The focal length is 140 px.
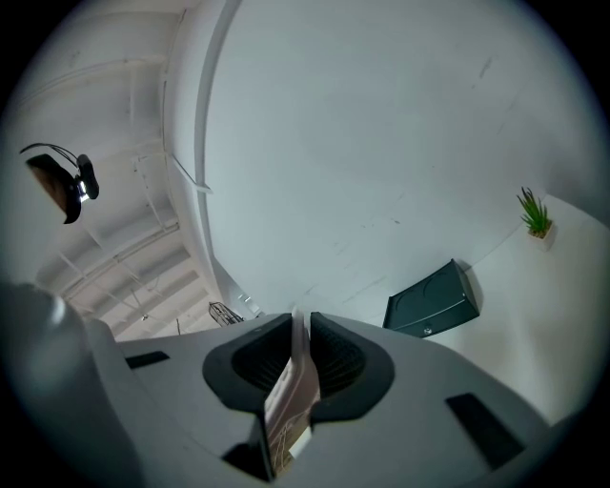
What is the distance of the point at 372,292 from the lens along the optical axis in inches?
20.88

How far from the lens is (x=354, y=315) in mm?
657

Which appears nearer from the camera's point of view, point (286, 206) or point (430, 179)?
point (430, 179)

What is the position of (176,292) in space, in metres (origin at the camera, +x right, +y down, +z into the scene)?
(-3.618, 1.401, 3.157)

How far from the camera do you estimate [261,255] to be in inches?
40.70

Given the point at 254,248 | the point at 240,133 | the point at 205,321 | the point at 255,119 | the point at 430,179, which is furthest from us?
the point at 205,321

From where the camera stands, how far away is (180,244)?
272.4 centimetres

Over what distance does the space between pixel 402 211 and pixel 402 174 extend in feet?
0.321

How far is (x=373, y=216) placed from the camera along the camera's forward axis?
0.414 m

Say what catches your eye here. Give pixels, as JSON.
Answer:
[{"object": "calculator", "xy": [293, 395]}]

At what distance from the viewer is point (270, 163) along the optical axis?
0.594m

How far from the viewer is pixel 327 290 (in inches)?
27.94

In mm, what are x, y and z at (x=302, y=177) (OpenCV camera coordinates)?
(-9, -247, 519)

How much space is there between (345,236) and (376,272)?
0.172 m

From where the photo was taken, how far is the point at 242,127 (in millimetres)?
604

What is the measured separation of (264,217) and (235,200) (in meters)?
0.331

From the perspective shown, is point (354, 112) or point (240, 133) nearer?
point (354, 112)

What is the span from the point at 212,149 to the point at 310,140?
93.4cm
